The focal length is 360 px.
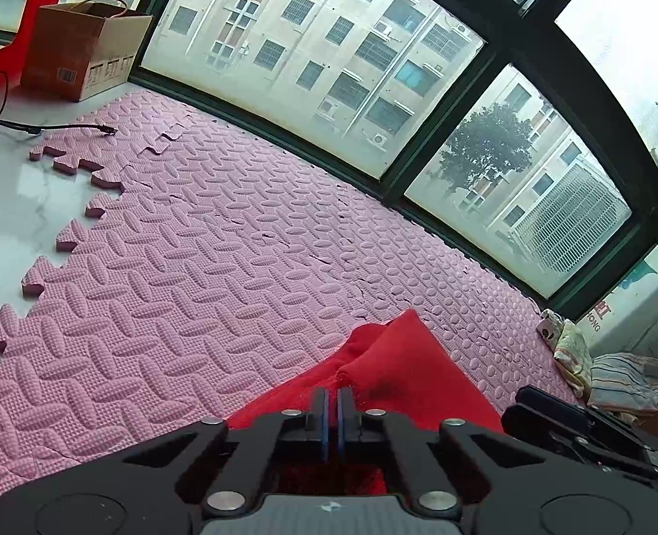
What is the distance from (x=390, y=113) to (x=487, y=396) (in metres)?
0.535

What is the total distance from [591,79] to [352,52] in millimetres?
484

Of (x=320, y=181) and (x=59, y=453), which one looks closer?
(x=59, y=453)

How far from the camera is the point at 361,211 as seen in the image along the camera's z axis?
1.995ft

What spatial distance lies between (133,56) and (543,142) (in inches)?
33.19

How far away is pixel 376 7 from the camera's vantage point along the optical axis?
21.11 inches

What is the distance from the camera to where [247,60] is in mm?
600

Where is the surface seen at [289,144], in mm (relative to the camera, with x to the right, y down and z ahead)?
(-73, -232, 654)

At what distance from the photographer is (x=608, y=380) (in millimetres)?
578

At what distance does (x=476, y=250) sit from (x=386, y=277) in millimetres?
439

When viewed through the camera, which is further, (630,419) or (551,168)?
(551,168)

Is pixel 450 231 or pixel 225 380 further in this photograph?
pixel 450 231

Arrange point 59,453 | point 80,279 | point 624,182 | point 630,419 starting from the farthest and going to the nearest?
point 624,182 > point 630,419 > point 80,279 > point 59,453

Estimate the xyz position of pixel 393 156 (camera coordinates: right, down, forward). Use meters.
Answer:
(0.132, -0.229, 0.716)

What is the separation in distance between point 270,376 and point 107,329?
0.127 meters

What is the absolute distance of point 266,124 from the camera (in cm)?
65.7

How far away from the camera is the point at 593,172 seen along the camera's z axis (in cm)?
68.8

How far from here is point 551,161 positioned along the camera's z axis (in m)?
0.688

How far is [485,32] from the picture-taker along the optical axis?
51.8 centimetres

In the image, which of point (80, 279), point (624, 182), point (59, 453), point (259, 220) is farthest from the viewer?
point (624, 182)

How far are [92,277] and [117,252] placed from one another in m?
0.037

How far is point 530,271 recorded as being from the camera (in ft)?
2.860

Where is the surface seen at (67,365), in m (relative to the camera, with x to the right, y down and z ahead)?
(-0.163, 0.056, 0.176)
